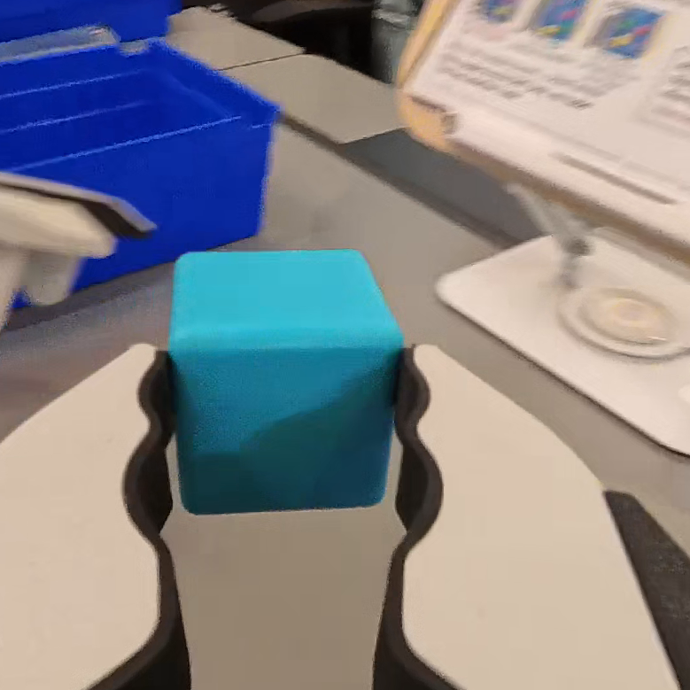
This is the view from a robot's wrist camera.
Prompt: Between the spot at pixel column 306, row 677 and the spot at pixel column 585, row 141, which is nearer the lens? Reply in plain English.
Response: Going with the spot at pixel column 306, row 677.

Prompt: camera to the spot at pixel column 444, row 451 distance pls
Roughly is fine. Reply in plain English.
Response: 10 centimeters or so.

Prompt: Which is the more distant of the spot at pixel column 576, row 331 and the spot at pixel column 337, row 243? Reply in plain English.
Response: The spot at pixel column 337, row 243 is further away.

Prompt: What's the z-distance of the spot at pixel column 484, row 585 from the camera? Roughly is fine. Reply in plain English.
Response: About 8 centimeters.

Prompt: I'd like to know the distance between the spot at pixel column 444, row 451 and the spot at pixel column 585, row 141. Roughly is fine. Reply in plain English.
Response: That's roughly 33 centimeters.

